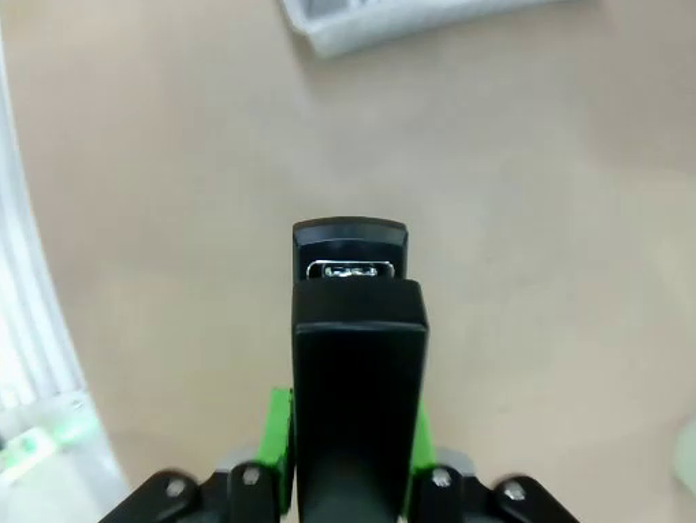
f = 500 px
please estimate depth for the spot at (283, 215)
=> 0.290 m
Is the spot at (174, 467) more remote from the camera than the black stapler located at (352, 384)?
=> yes
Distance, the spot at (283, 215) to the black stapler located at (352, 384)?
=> 0.195 m
